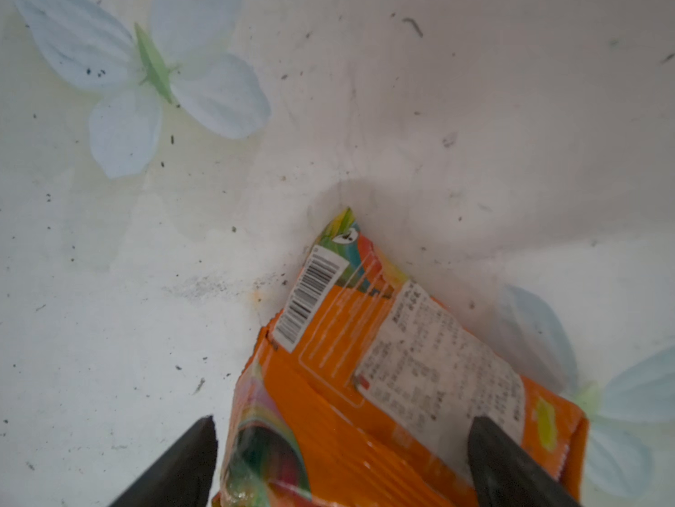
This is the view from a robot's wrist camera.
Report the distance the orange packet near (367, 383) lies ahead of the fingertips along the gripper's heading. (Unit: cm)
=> ~0.6 centimetres.
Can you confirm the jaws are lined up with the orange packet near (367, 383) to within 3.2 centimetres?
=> Yes.
